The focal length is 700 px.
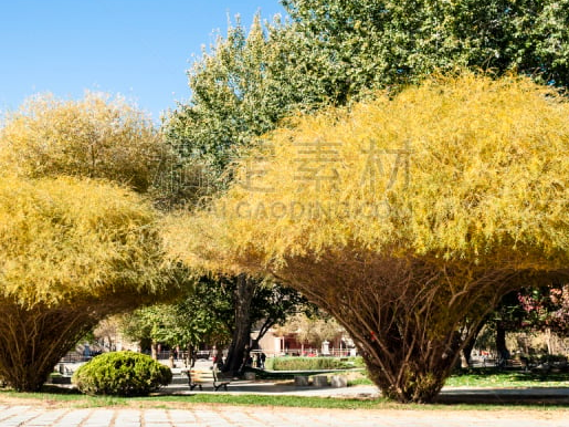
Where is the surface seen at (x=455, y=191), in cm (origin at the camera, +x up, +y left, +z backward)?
(39, -308, -1258)

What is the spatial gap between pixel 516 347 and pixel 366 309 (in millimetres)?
52465

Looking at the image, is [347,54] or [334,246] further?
[347,54]

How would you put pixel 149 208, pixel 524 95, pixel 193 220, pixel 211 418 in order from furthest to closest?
1. pixel 149 208
2. pixel 193 220
3. pixel 524 95
4. pixel 211 418

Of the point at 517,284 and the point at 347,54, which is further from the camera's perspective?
the point at 347,54

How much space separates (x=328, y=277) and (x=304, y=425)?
228 inches

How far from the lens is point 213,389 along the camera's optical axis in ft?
72.3

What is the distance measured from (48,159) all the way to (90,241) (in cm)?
830

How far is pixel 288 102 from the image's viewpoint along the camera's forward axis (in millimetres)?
22426

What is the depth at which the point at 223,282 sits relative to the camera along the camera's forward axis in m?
32.6

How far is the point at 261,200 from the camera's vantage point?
14.0 meters

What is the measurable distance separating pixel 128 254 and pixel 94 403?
4.47 m

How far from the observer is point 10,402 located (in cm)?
1586

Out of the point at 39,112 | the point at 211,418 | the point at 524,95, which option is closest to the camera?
the point at 211,418

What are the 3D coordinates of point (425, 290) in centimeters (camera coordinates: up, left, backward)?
(-167, -308, -1532)

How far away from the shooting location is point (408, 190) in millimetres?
12617

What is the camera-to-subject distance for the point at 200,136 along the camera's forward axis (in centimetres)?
2693

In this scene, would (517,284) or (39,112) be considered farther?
(39,112)

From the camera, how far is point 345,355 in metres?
76.7

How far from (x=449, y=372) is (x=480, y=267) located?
11.0 feet

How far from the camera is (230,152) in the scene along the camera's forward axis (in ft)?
79.8

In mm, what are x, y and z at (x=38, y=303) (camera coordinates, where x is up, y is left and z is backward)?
(-2367, 6495, -18546)

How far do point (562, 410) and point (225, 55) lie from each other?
2002cm
